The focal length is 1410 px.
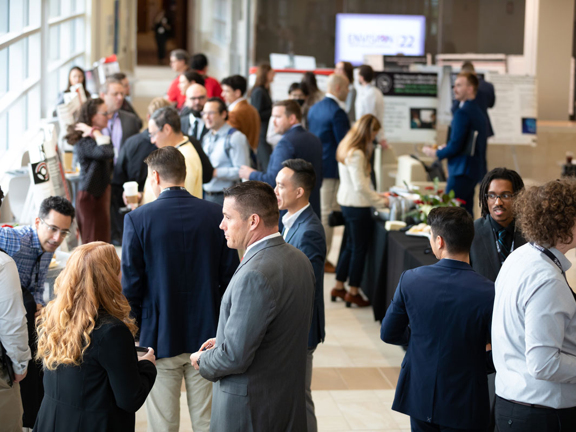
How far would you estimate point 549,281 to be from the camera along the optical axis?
426 cm

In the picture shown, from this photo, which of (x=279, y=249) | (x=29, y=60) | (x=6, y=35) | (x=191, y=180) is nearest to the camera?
(x=279, y=249)

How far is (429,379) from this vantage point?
17.0ft

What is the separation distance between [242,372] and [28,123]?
37.8 feet

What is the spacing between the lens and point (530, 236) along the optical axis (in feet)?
14.8

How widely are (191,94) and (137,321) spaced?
6.19 meters

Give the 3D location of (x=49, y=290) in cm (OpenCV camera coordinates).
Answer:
(-113, 36, 668)

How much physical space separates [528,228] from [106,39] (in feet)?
74.4

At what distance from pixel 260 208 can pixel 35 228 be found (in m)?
2.29

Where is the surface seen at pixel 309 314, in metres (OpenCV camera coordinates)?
(0.07, 0.34, 4.92)

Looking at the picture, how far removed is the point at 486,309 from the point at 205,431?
2079 millimetres

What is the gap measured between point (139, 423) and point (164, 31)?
37956mm

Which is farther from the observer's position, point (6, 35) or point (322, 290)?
point (6, 35)

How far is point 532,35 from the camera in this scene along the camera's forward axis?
26997 mm

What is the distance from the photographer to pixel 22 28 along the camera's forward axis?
14.0 metres

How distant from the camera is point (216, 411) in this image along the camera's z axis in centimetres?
480

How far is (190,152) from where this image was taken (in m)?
9.10

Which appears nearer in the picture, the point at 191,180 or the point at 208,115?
the point at 191,180

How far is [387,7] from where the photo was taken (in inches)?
1192

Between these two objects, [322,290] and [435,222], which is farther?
[322,290]

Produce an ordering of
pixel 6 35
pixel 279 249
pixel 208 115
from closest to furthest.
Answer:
pixel 279 249
pixel 208 115
pixel 6 35

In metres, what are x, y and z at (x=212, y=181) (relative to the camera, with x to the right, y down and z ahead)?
(-0.58, -0.27, 10.93)

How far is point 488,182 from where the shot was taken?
6.93m
